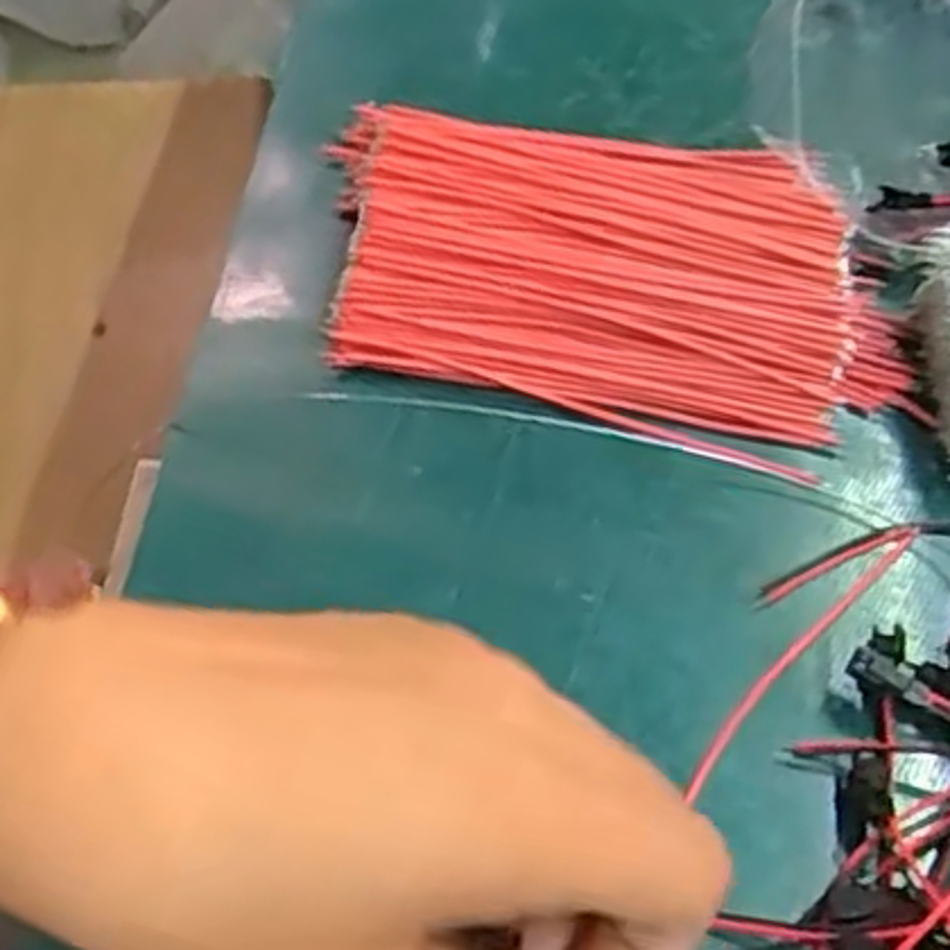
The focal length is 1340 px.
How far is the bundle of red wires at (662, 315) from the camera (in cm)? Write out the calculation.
Opposite edges: (340, 207), (901, 349)
Physical span ≈ 17.2 cm
Span in the image = √((901 − 340)² + (349 − 207)²) = 579 px
Depth = focal length × physical span ÷ span in the image = 1340 × 17.2 ÷ 579 = 39.8 cm
